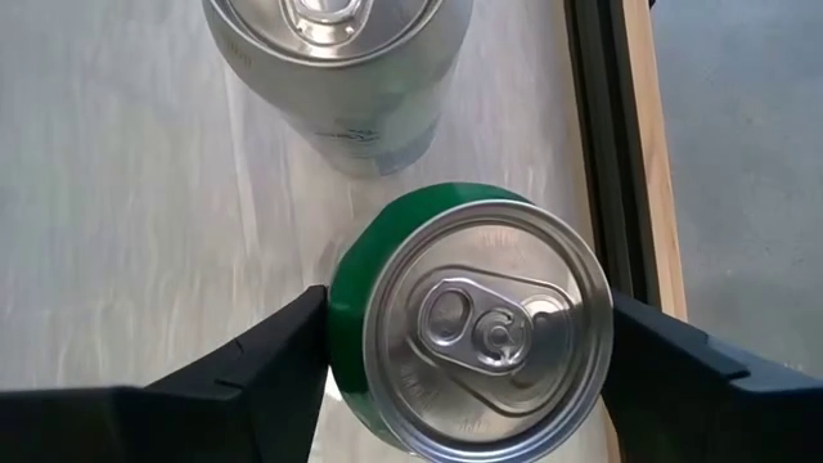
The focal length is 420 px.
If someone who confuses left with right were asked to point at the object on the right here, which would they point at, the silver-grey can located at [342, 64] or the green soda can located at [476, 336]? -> The silver-grey can
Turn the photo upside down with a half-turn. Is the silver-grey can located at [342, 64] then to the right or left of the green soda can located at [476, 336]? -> Right
